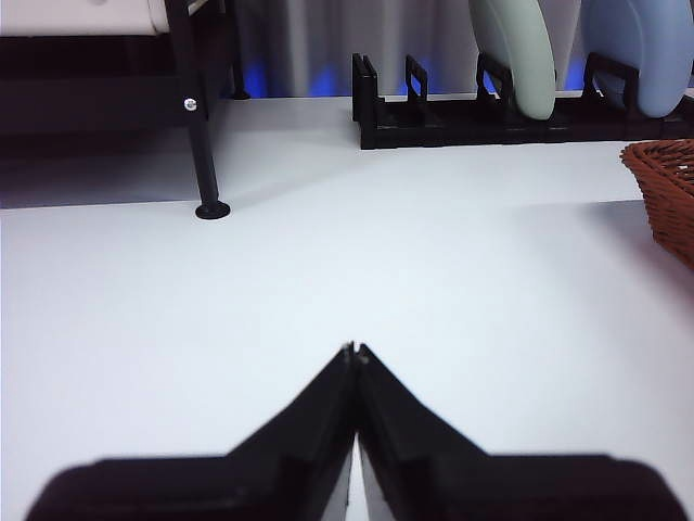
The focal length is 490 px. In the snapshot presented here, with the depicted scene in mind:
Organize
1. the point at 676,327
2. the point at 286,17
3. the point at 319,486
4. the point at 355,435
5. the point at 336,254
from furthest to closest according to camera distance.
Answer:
the point at 286,17 → the point at 336,254 → the point at 676,327 → the point at 355,435 → the point at 319,486

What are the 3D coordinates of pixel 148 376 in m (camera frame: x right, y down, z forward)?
(-0.110, 0.061, 0.263)

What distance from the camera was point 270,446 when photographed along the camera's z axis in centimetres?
8.0

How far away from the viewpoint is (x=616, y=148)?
1.817 feet

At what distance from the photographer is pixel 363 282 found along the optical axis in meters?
0.335

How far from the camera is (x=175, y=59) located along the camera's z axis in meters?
0.339

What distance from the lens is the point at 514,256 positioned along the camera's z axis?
364 millimetres

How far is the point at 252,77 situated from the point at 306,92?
0.082 metres

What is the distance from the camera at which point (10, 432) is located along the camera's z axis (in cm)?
23.3

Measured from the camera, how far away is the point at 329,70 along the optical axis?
0.724 meters

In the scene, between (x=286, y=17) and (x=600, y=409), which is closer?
(x=600, y=409)

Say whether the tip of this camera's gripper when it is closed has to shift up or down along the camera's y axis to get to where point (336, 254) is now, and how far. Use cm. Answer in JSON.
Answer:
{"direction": "up", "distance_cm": 3.5}

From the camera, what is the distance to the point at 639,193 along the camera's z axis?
455 mm

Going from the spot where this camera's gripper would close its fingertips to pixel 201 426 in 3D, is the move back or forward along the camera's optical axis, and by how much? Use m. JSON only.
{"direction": "forward", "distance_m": 0.114}

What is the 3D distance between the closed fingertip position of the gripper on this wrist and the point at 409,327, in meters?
0.178

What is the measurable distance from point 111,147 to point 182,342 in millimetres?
347

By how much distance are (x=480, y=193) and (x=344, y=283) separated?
0.617 feet

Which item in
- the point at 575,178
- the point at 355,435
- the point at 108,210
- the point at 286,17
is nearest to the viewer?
the point at 355,435

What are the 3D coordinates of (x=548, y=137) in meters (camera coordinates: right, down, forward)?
(0.219, -0.141, 0.563)

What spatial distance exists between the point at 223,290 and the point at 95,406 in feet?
0.343

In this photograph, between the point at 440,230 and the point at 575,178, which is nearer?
the point at 440,230

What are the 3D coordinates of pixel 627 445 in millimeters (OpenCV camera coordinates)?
(126, 86, 230)

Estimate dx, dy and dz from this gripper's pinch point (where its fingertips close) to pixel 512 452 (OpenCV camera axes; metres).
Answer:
(0.071, 0.058, 0.104)

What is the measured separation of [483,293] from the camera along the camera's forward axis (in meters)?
0.326

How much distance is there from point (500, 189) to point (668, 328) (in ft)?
0.662

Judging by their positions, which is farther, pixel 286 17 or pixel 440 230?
pixel 286 17

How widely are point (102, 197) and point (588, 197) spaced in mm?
435
